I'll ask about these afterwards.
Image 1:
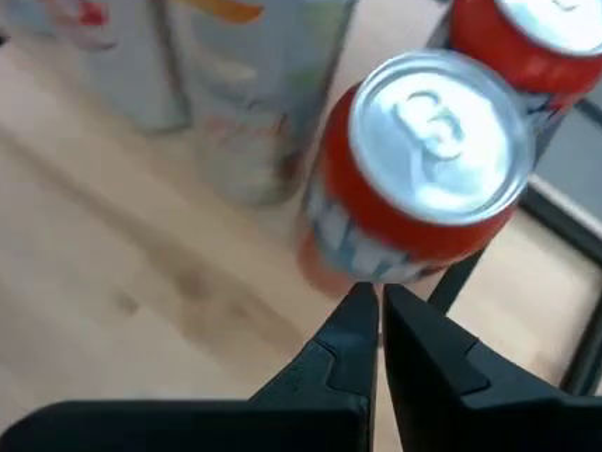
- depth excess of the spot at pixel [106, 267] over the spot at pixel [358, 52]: 3.6 inches
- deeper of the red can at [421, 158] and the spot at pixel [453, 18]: the spot at pixel [453, 18]
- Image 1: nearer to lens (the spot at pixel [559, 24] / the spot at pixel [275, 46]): the spot at pixel [275, 46]
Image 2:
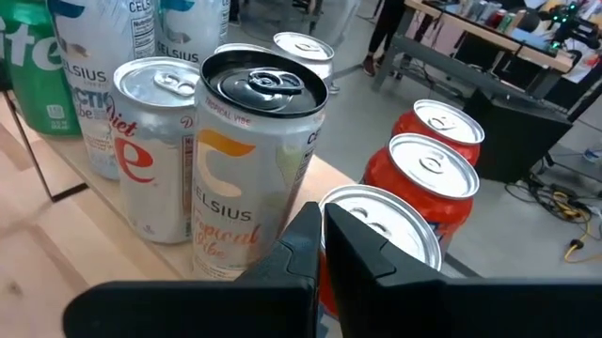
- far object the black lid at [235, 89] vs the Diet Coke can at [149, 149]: the Diet Coke can
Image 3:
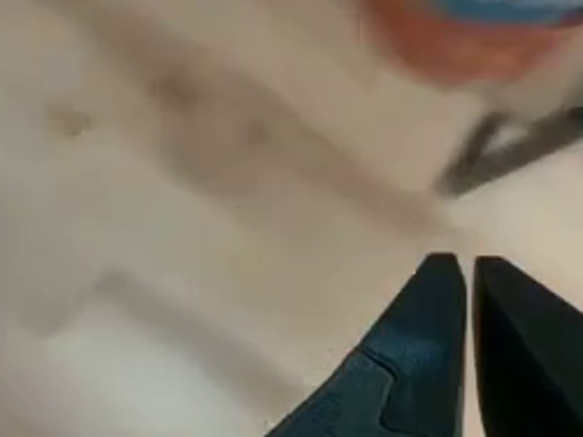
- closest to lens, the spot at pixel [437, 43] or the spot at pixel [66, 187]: the spot at pixel [437, 43]
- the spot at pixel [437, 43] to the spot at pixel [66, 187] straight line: 8.8 inches
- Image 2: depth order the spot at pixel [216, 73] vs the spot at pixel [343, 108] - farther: the spot at pixel [343, 108]
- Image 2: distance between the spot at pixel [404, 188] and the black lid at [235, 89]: 3.9 inches
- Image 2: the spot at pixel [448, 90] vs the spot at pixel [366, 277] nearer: the spot at pixel [366, 277]
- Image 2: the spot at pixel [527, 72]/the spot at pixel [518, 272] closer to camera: the spot at pixel [518, 272]
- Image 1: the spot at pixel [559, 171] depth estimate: 56.2 inches
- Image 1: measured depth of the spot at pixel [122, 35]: 6.8 inches
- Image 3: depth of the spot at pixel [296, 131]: 14.3 inches
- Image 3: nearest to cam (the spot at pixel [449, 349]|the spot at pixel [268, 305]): the spot at pixel [449, 349]
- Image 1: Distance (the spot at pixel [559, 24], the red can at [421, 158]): 3.0 inches
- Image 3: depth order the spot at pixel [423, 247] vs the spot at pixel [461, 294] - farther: the spot at pixel [423, 247]
